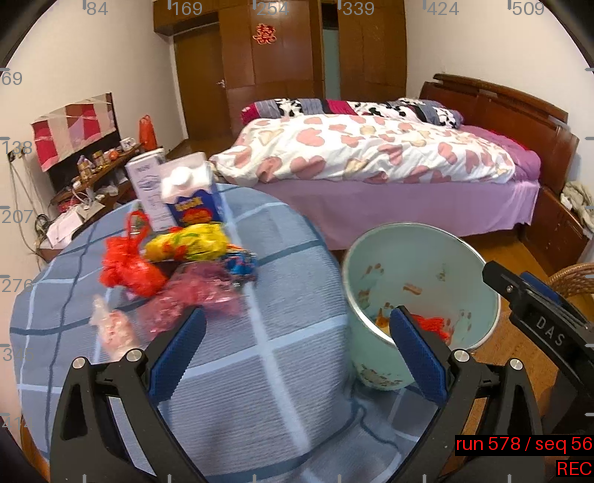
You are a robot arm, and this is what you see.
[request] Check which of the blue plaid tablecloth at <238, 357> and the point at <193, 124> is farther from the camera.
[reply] The point at <193, 124>
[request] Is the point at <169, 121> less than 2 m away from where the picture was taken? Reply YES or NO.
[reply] NO
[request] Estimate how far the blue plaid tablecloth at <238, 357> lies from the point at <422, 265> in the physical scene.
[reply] 0.32 m
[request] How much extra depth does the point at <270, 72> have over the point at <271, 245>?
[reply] 2.16 m
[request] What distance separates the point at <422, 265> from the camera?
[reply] 0.35 m
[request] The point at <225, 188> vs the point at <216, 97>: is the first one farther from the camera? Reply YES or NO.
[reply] NO
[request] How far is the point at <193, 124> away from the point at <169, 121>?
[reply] 0.55 m
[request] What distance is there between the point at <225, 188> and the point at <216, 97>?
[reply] 3.59 m
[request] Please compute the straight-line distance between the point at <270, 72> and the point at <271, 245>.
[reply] 3.19 m
